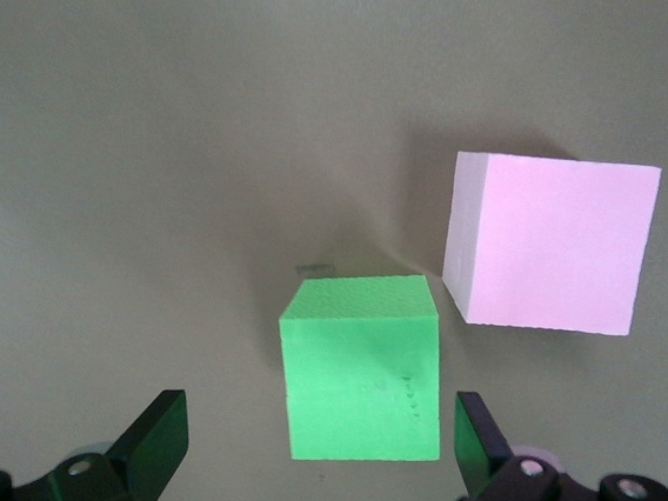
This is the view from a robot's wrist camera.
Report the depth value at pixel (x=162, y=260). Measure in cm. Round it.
24 centimeters

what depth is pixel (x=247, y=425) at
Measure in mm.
253 millimeters

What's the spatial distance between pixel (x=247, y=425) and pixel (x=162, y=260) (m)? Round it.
0.10 meters

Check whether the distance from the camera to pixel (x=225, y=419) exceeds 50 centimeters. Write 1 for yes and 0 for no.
0

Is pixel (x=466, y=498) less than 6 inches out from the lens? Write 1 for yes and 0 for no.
1

